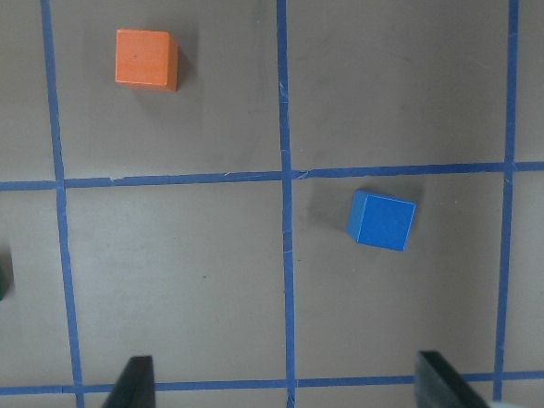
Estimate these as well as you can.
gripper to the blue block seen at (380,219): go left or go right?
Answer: right
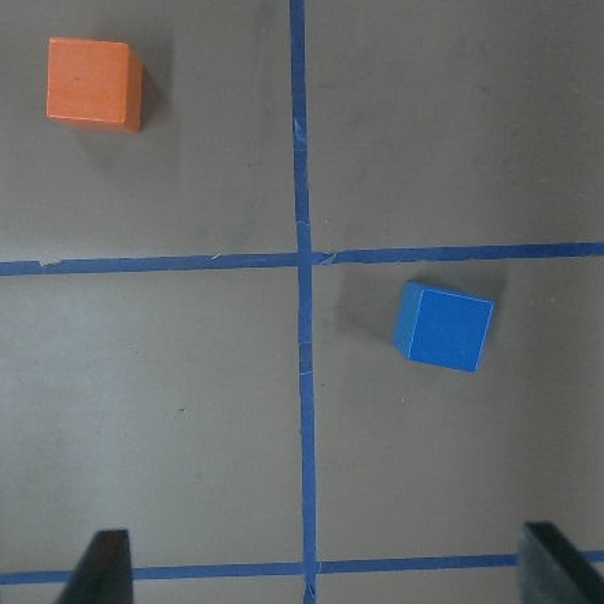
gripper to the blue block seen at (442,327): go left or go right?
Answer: right
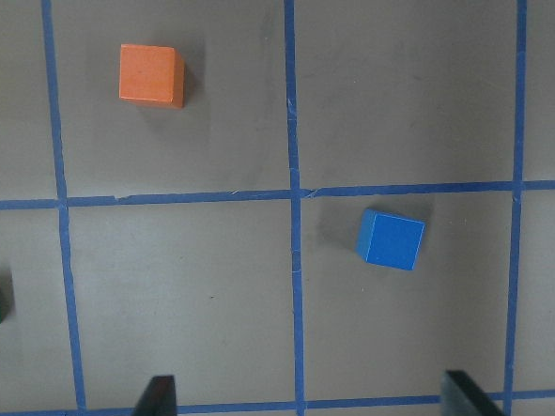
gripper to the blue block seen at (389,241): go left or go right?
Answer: right
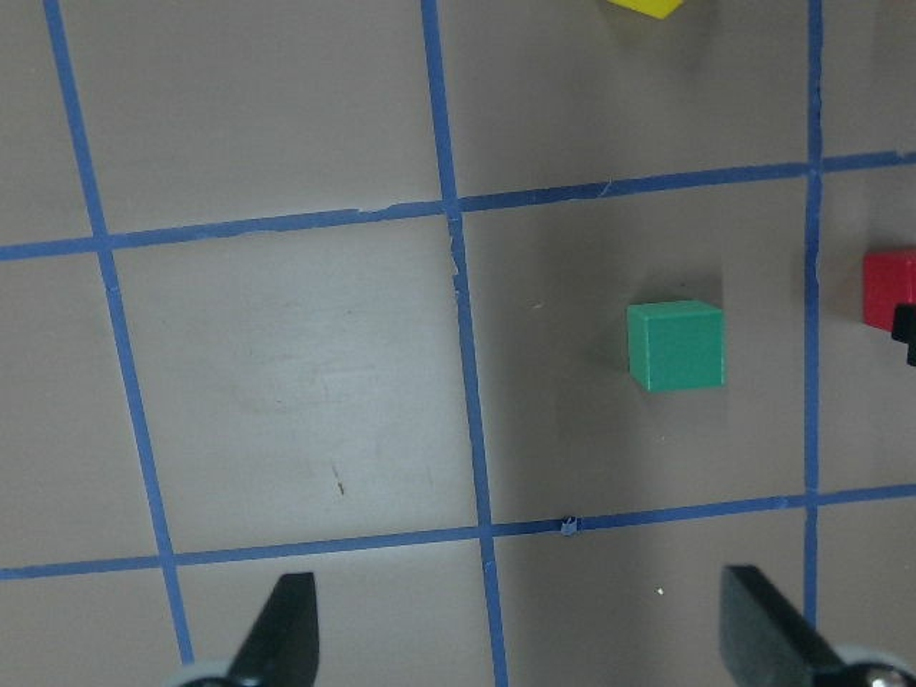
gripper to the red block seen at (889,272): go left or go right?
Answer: right
